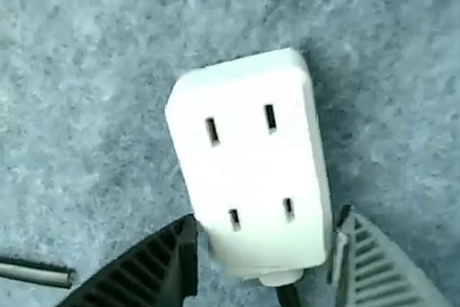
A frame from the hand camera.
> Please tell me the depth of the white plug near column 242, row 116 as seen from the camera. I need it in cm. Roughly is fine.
11 centimetres
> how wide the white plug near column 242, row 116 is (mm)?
31 millimetres
